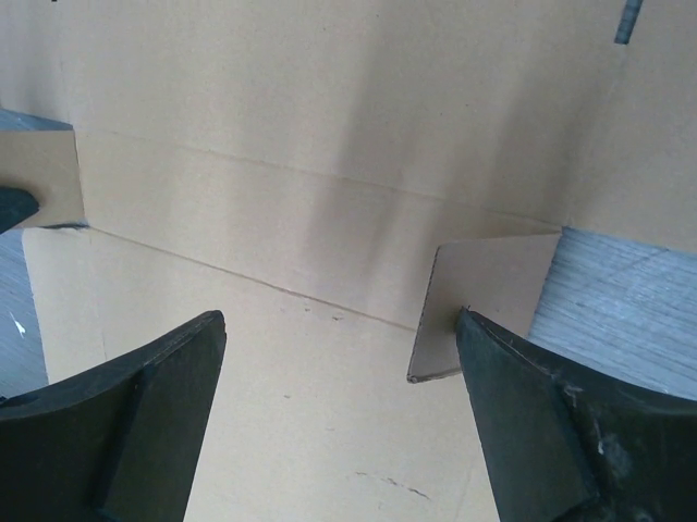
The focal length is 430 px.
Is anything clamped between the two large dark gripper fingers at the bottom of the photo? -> No, nothing is clamped between the two fingers.
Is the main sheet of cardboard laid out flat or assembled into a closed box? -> The main sheet of cardboard is laid out flat.
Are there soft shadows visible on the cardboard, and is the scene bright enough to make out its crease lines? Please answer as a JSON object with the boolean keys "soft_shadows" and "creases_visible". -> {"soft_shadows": true, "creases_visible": true}
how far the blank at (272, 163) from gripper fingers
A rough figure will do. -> The blank at (272, 163) is 9 centimeters away.
